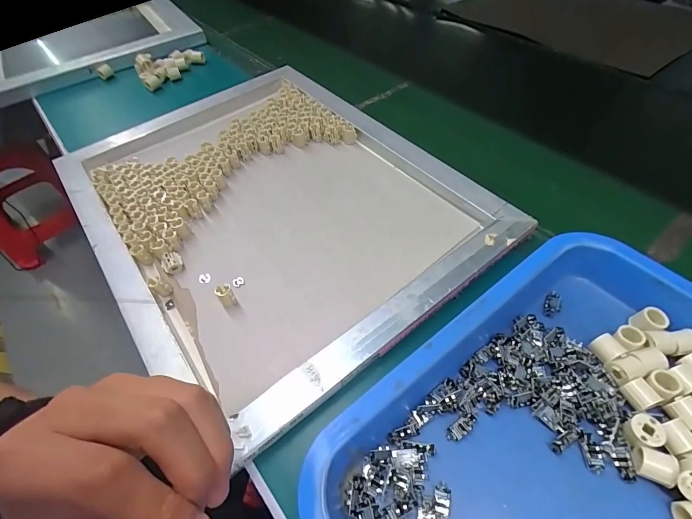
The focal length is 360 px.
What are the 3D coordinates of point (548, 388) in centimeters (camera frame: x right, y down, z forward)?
(15.1, 9.6, 27.1)

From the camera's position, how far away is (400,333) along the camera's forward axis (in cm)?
30.0

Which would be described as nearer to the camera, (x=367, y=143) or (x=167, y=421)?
(x=167, y=421)

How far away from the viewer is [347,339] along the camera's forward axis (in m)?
0.296

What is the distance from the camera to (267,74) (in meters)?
0.588

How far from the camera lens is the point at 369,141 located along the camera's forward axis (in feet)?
1.537

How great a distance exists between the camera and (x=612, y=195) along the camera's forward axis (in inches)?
29.64

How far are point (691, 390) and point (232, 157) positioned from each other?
1.628 feet

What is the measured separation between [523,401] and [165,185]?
43.2 centimetres

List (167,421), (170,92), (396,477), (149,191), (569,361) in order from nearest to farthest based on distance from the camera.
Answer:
(167,421) → (396,477) → (569,361) → (149,191) → (170,92)

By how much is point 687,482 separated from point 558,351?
0.101 m

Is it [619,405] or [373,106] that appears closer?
[619,405]

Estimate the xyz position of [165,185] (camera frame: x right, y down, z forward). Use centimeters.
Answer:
(-21.6, -8.8, 43.4)

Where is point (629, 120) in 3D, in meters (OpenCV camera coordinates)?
(0.519, -0.256, 0.664)

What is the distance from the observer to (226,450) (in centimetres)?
16.5

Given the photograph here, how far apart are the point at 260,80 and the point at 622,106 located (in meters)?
0.636

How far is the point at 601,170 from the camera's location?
0.732 metres

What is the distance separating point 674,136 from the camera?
0.671 metres

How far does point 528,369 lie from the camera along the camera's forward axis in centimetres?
28.1

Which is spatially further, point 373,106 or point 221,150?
point 373,106

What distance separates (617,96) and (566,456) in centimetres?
66.0

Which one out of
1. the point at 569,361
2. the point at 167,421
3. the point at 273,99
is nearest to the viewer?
the point at 167,421
